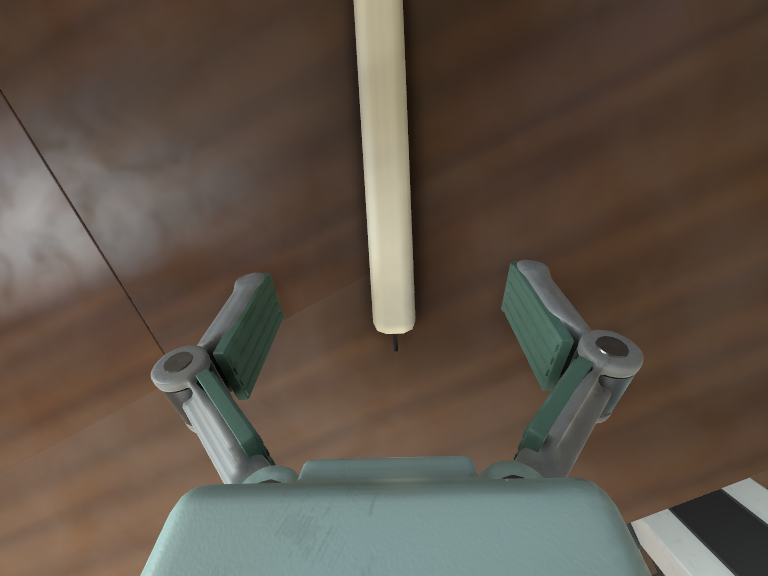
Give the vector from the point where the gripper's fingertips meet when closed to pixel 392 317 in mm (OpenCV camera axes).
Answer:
(1, 13, 8)

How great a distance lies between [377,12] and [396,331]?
0.428ft

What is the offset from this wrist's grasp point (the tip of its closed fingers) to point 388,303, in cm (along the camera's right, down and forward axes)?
(-0.1, 0.6, 0.7)

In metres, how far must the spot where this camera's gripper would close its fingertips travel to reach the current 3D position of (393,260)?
0.014

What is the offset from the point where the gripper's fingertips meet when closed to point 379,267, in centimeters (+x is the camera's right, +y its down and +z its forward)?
(-0.5, -1.0, 0.5)

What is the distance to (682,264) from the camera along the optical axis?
0.156 meters

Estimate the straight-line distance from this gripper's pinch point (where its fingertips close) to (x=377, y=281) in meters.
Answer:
0.010

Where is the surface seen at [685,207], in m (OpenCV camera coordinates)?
(0.143, -0.038, 0.152)

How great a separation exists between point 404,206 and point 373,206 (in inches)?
0.53

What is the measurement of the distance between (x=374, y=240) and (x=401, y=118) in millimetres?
51

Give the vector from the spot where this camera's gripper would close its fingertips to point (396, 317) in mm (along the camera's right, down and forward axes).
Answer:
(3, 13, 8)

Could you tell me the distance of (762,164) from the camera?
0.148 metres

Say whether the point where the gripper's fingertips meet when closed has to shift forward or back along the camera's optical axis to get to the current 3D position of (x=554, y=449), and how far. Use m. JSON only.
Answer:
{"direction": "back", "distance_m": 0.065}

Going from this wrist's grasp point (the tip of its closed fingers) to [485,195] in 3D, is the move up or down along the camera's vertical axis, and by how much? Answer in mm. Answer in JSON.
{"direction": "up", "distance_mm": 45}

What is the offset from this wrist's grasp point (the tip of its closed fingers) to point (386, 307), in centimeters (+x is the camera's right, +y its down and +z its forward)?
(-0.1, 0.8, 0.8)

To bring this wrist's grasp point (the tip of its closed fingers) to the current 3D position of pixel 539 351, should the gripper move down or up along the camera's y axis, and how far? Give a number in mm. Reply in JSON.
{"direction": "down", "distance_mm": 20}

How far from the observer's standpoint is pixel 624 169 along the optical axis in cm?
15.0

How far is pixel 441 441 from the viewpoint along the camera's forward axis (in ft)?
0.573

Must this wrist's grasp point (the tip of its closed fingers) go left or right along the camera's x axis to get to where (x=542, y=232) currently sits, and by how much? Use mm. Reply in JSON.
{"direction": "right", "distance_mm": 75}

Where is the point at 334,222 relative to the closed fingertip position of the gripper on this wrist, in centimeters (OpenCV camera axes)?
(-2.7, -3.3, 2.2)
